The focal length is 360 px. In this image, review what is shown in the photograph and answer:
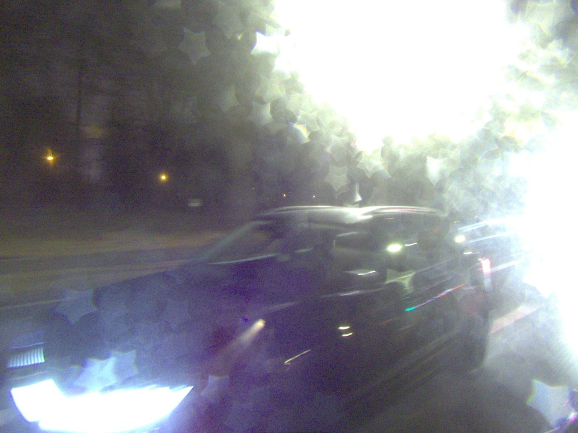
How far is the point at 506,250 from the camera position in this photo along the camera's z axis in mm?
13702

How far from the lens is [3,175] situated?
15.2 meters

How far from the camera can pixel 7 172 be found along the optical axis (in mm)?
15300

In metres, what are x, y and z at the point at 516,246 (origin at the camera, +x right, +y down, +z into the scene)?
(9.56, 1.22, 14.91)

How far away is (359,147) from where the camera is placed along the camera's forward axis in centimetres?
3448

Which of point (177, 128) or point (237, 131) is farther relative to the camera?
point (177, 128)

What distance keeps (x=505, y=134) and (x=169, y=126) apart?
2410 cm

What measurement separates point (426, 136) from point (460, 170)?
6.46m

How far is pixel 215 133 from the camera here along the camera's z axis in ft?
34.1

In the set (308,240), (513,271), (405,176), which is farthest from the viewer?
(405,176)

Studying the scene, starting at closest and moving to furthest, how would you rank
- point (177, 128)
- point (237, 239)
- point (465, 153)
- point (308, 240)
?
point (237, 239)
point (308, 240)
point (177, 128)
point (465, 153)

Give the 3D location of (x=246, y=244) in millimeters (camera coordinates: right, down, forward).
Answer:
(-395, 248, 3316)

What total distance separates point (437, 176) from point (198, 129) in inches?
618

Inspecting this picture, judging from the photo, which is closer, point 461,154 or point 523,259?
point 523,259

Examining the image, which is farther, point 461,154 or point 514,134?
point 514,134

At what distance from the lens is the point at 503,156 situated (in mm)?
25261

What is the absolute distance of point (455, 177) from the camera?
795 inches

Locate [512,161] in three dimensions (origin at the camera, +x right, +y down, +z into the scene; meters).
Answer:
(16.22, -3.88, 25.72)

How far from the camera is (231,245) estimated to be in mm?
3300

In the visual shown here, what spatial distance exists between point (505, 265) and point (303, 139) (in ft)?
63.6

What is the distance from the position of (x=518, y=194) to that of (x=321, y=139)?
130 feet

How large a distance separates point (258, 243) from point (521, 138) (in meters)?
26.5

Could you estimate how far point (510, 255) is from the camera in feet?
39.7
